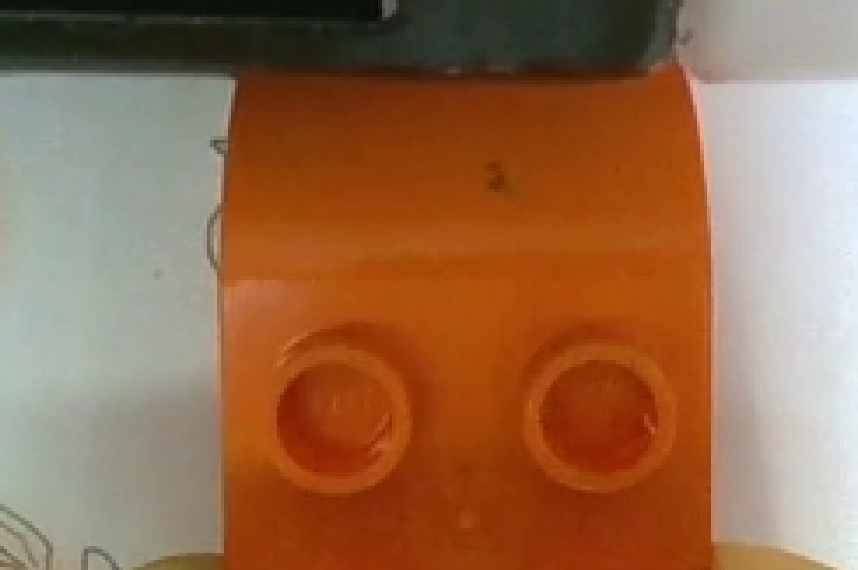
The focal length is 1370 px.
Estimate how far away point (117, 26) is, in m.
0.07
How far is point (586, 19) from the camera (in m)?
0.07
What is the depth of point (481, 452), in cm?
8.5
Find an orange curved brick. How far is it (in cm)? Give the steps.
Location: (467, 267)
Opposite edges: (225, 473), (709, 473)
Apparent size = 709 - 225 = 484 px
Actual size ~ 3.0 cm
Depth = focal length * actual size / apparent size = 1370 * 3.0 / 484 = 8.5 cm
